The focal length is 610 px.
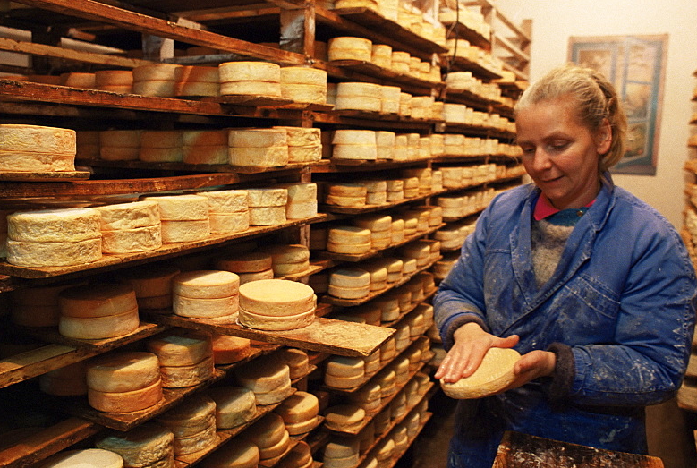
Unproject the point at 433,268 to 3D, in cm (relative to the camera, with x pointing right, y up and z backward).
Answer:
(78, -32, -557)

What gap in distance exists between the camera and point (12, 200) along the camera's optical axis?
2156 mm

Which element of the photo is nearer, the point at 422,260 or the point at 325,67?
the point at 325,67

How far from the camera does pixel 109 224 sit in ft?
6.47

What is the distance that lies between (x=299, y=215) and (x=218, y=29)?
4.86 ft

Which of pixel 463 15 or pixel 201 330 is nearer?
pixel 201 330

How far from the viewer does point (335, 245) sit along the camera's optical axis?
3603mm

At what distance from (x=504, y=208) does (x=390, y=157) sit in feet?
5.35

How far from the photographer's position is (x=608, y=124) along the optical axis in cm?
206

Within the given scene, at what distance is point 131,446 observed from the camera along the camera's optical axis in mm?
2177

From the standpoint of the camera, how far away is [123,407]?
214 centimetres

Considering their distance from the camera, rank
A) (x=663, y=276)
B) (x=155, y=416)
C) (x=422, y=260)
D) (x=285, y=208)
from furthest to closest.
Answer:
(x=422, y=260), (x=285, y=208), (x=155, y=416), (x=663, y=276)

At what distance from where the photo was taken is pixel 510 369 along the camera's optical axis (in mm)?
1795

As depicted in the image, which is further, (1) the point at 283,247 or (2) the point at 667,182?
(2) the point at 667,182

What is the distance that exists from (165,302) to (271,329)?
54cm

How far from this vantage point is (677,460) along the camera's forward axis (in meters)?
4.96

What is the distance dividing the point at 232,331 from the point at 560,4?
8.07m

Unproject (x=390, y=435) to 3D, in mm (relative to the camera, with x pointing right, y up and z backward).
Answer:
(312, -1492, -4487)

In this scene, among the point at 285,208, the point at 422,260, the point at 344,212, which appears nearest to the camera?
the point at 285,208

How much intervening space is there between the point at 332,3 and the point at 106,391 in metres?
2.33

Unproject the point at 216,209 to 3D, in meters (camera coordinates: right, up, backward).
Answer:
(-0.52, 0.10, -2.42)

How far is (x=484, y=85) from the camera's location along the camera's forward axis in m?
6.17

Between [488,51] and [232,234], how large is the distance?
15.9 ft
